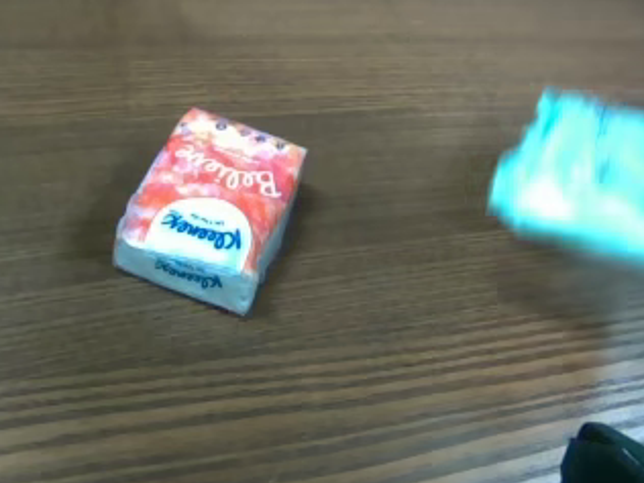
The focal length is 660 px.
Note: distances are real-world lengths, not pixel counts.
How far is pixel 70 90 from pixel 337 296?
0.15 m

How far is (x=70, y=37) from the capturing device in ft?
1.02

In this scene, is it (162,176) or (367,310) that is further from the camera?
(367,310)

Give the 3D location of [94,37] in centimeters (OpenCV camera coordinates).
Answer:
(-11.3, -10.1, 31.5)

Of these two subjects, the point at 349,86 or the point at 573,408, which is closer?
the point at 573,408

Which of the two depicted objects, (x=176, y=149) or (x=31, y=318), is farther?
(x=176, y=149)

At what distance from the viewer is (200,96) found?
31.2 cm

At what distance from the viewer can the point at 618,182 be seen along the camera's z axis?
0.25m

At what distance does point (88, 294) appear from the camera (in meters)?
0.24

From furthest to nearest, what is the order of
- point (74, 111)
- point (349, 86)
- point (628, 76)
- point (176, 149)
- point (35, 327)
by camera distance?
point (628, 76) > point (349, 86) > point (74, 111) > point (176, 149) > point (35, 327)

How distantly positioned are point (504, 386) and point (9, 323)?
18.8cm

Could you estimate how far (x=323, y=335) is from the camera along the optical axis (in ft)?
0.84

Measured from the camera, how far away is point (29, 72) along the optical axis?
28.9cm

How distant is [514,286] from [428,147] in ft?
0.27

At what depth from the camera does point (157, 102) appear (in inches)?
11.86

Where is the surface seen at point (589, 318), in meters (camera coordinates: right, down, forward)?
(0.114, 0.033, 0.302)

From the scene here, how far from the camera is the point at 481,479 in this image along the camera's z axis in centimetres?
24.3

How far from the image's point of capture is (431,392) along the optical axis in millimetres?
257

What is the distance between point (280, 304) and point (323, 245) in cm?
3.7

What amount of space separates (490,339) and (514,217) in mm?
56

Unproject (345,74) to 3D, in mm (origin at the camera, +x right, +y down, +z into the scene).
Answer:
(11, -89, 353)

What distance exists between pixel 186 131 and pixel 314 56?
0.12 m

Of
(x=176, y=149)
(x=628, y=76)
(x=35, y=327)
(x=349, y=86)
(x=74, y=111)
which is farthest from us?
(x=628, y=76)
